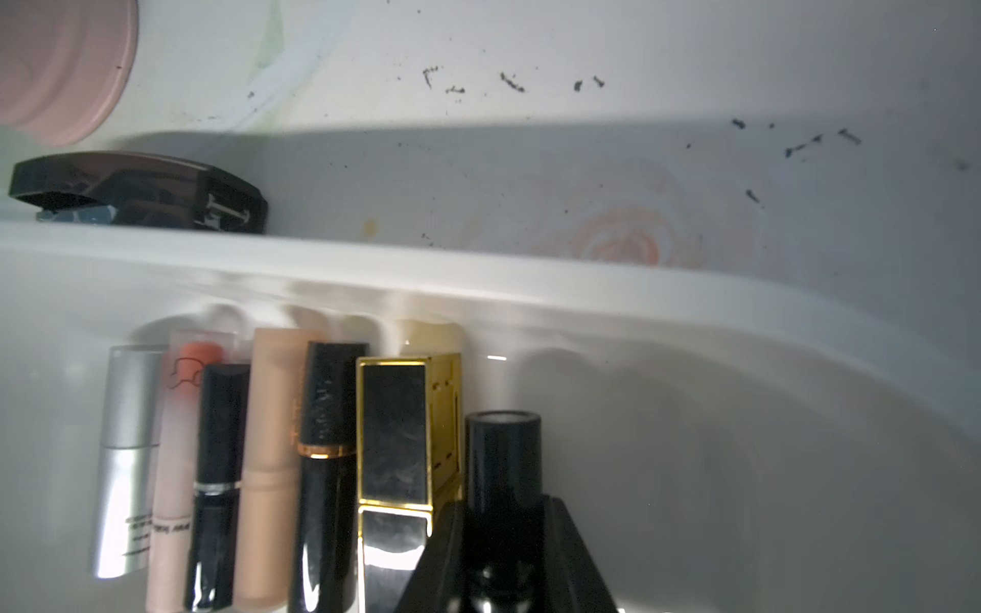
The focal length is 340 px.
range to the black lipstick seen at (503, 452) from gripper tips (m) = 0.03
